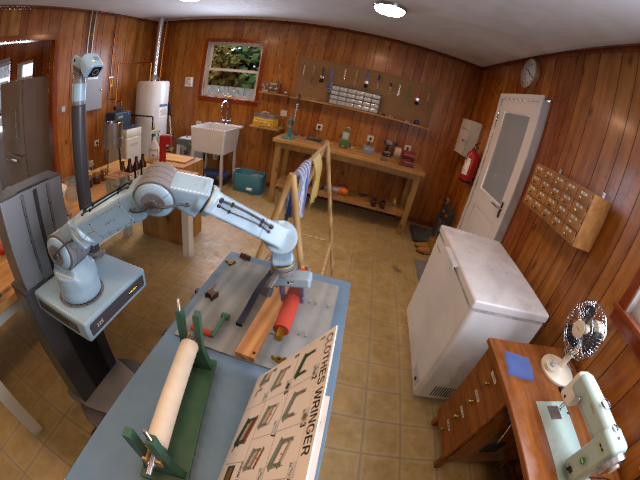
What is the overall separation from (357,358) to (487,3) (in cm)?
257.0

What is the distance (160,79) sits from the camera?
12.765ft

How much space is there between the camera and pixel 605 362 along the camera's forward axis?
0.858 metres

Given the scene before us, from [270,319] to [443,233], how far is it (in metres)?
1.518

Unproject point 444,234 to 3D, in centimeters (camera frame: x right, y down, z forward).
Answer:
(85.9, -3.8, 194.1)

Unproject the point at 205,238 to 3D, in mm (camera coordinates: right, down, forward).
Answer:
(-1155, -15, 2868)

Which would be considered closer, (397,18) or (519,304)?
(519,304)

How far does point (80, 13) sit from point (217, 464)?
174.43 inches

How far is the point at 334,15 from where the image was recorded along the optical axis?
2677 millimetres

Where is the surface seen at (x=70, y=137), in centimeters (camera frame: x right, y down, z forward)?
(-318.8, -131.0, 272.4)

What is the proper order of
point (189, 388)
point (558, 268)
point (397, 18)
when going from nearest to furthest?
point (189, 388) < point (558, 268) < point (397, 18)

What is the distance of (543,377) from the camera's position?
982 mm

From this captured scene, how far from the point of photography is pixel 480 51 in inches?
96.87

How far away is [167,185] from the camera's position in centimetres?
55.6

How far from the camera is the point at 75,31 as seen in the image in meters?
2.084

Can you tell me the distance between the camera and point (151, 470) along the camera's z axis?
0.347 metres

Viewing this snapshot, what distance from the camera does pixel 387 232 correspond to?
3.817 metres

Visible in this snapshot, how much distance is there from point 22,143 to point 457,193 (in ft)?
19.497

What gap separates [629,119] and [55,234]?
8.109 feet

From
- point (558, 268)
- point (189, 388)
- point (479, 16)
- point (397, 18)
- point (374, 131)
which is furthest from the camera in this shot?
point (374, 131)

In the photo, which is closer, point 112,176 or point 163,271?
point 112,176

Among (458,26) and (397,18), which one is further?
(397,18)

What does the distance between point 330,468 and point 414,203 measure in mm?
3687
